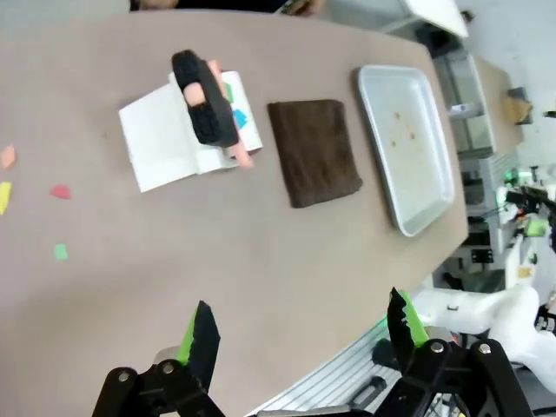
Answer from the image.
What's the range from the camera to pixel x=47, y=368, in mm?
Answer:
259 millimeters.
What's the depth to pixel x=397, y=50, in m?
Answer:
0.709 meters.
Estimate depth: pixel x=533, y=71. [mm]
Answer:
2072 millimeters.
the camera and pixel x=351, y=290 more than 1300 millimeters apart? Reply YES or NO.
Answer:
NO.
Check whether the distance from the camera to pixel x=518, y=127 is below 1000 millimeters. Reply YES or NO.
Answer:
NO.
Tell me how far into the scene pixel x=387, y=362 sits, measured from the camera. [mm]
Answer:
799 millimeters.
